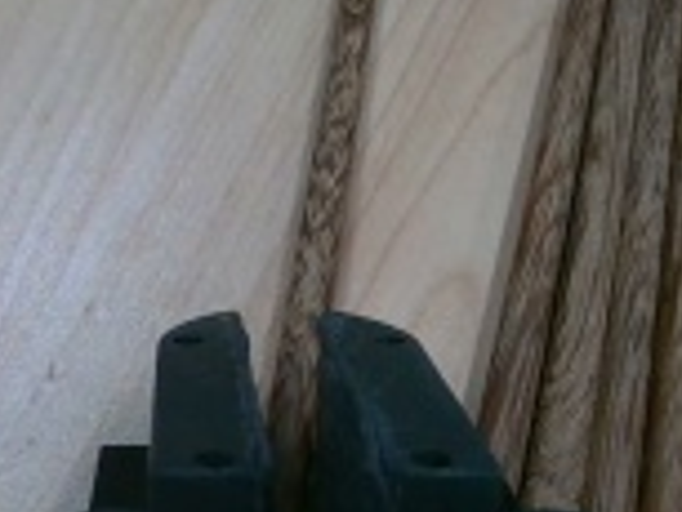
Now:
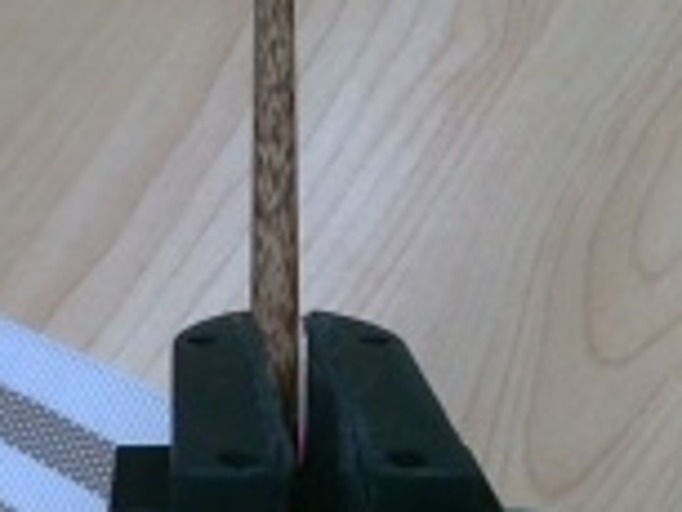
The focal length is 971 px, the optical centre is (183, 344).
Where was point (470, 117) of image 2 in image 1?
out of view
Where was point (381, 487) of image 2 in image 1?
on the gripper
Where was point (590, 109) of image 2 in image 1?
out of view
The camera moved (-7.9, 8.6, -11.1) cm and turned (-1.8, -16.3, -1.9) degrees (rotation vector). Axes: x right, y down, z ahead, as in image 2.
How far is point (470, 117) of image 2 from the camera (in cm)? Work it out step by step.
Same point in image 1: out of view, so can't triangulate
Depth ≈ 22.1 cm
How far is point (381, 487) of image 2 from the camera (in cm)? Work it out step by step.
Same point in image 1: it moves with the camera, so can't triangulate
Depth ≈ 7.4 cm
